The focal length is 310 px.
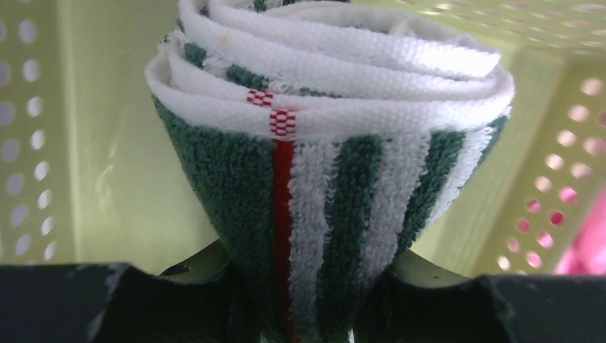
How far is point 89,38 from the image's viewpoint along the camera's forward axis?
142 millimetres

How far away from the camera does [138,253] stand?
189mm

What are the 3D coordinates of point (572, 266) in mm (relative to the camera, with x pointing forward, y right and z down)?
(222, 192, 69)

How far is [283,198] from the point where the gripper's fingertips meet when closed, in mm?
86

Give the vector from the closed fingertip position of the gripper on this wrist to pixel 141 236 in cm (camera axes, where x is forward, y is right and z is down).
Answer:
(3.6, -10.1, 2.0)

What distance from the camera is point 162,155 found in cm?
16.6

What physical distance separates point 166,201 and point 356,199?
145 mm

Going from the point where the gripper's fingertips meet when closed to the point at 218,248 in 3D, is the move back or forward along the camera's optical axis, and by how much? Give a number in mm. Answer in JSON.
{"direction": "back", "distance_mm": 57}

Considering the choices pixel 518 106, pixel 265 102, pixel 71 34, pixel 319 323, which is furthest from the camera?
pixel 518 106

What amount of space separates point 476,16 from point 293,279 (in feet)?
0.482

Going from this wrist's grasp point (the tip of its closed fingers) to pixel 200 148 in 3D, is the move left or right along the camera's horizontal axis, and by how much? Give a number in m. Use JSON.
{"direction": "left", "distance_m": 0.022}

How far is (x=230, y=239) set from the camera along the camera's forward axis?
0.076 metres

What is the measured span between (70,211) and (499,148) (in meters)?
0.259

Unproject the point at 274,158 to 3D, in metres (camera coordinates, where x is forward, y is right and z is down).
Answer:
(0.061, -0.007, -0.002)

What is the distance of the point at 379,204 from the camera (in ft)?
0.217

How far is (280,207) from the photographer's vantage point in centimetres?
6.6

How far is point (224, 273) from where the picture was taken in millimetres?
70

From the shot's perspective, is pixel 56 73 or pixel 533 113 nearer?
pixel 56 73

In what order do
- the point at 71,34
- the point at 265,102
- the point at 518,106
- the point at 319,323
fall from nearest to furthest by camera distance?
the point at 265,102 → the point at 319,323 → the point at 71,34 → the point at 518,106

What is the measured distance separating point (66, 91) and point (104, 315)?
0.162 metres

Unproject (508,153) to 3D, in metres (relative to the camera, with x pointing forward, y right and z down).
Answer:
(0.196, 0.128, -0.011)

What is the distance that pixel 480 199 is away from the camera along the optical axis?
0.675ft

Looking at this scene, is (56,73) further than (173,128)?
Yes

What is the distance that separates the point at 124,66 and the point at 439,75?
0.148 m

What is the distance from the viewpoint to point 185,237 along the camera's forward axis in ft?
0.613

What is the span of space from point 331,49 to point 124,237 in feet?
0.593

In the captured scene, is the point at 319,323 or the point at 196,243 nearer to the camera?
the point at 319,323
